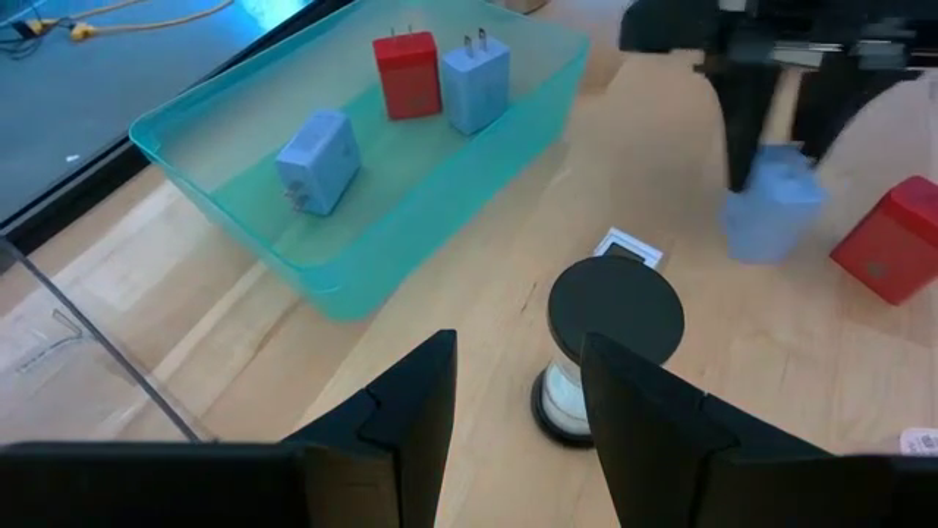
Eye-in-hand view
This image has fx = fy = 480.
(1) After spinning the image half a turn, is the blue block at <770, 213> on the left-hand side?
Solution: yes
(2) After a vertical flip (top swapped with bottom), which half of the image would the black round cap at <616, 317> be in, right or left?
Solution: right
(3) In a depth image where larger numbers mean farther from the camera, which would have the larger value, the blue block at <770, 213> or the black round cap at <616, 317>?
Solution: the blue block
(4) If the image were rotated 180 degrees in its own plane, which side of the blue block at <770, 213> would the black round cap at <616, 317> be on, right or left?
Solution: right
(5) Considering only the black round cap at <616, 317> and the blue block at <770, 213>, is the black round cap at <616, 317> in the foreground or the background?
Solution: the foreground
